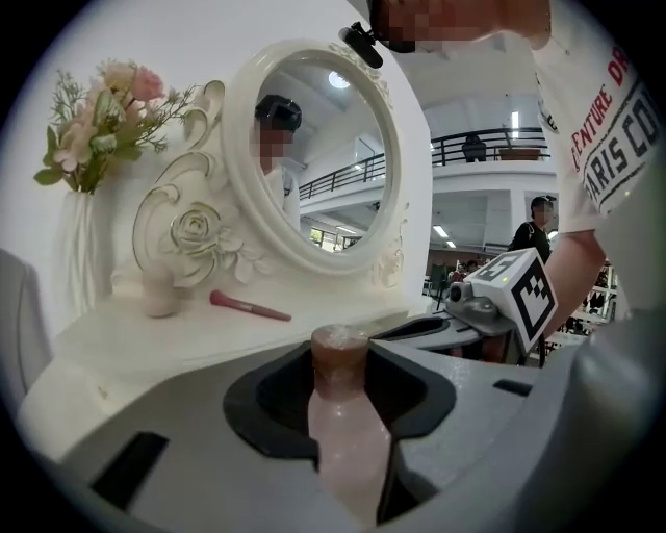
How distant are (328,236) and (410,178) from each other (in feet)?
12.938

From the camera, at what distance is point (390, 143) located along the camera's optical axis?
0.467 meters

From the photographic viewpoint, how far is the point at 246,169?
18.7 cm

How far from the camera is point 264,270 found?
241 millimetres

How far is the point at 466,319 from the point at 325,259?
0.808 feet

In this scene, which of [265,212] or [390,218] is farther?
[390,218]

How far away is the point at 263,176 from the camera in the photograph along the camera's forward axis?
8.22 inches

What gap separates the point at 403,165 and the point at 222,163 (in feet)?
1.861

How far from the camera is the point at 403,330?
0.450 ft

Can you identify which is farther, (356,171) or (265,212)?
(356,171)

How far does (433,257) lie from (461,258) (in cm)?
102.2

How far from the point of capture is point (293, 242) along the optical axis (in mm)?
256

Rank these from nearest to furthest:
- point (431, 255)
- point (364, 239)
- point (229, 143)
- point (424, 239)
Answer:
point (229, 143) < point (364, 239) < point (424, 239) < point (431, 255)

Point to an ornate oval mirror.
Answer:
[333, 178]

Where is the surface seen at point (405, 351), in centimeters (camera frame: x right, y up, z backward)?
(3.8, -4.6, -7.4)

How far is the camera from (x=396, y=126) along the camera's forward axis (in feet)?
1.451

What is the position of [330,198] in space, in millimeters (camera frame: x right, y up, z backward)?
(-101, 1792, -3979)

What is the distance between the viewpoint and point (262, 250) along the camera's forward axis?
23.5 cm
